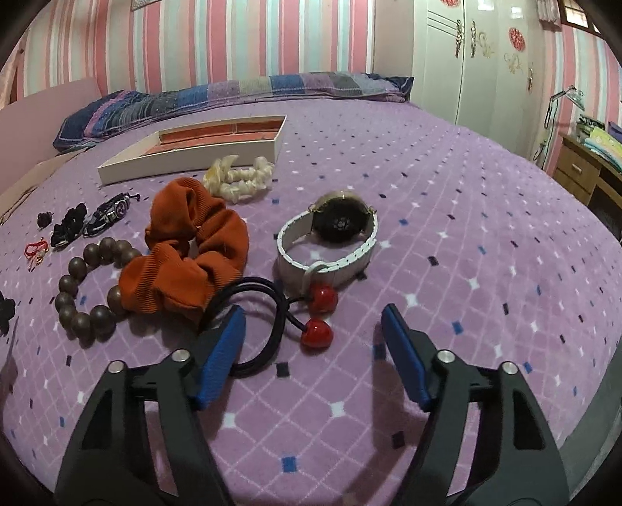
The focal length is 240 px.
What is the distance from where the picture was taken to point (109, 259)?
15.2cm

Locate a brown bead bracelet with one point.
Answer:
(86,284)

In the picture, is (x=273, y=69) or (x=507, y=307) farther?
(x=273, y=69)

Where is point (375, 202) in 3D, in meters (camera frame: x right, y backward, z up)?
(0.063, -0.223, 0.044)

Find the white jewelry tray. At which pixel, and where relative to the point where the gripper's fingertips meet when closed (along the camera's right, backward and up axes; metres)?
(187, 156), offset (-0.180, -0.169, 0.169)

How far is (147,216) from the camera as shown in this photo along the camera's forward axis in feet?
0.68

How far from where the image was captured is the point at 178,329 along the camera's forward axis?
0.393ft

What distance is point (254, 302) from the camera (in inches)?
5.35

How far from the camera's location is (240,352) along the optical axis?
11.5cm

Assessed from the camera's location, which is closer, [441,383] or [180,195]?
[441,383]

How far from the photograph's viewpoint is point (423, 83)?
1092 millimetres

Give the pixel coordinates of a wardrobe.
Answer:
(467,58)

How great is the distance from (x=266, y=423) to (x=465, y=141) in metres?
0.74

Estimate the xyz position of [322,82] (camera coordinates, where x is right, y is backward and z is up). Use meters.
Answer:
(0.064, -1.069, 0.888)

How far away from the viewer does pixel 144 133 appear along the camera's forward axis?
688mm

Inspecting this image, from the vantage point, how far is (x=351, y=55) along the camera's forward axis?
55.50 inches

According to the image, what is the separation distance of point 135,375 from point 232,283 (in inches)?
2.94

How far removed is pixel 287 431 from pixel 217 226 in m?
0.12

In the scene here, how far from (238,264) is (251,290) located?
0.89 inches

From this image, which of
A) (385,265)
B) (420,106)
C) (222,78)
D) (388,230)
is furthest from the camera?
(222,78)

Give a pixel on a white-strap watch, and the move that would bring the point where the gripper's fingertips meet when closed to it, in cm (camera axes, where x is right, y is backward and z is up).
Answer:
[331,241], offset (1.4, -4.8, 4.1)

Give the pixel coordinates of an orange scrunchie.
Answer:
(187, 253)
